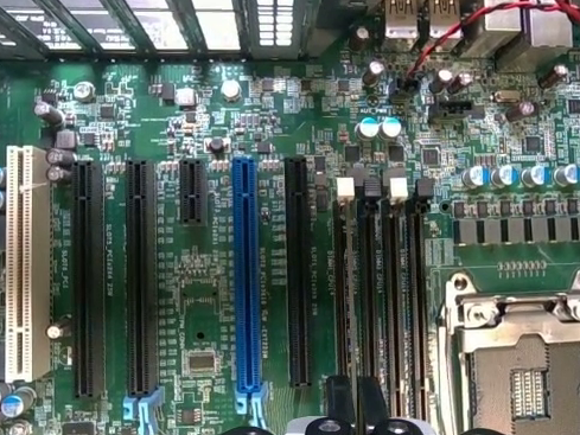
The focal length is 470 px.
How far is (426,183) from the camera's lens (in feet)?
0.574

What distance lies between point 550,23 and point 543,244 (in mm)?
89

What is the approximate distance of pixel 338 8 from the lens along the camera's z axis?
0.604ft

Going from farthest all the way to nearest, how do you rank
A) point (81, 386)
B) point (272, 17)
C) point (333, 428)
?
point (81, 386) → point (272, 17) → point (333, 428)

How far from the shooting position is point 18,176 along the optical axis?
17.5 centimetres

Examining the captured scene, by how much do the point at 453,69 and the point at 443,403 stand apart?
0.140 meters

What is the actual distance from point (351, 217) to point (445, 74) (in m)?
0.069

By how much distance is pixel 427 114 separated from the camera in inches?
7.69

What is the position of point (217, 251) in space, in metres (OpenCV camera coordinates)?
(-0.029, 0.014, 0.191)

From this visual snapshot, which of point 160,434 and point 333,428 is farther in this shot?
point 160,434

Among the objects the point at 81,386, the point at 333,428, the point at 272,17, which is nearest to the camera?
the point at 333,428

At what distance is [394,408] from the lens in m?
0.186

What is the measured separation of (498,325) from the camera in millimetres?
187

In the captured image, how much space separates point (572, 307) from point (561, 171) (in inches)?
2.26

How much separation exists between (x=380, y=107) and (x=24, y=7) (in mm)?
132

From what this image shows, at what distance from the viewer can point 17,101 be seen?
0.624 ft

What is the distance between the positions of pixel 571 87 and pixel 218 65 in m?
0.154

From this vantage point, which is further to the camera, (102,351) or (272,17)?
(102,351)

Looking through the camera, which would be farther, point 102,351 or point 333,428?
point 102,351

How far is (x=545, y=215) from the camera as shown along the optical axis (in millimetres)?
195

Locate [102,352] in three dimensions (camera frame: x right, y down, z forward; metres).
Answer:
(-0.073, 0.053, 0.185)

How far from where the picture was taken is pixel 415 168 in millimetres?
194

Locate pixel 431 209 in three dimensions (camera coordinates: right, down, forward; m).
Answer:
(0.055, -0.003, 0.180)
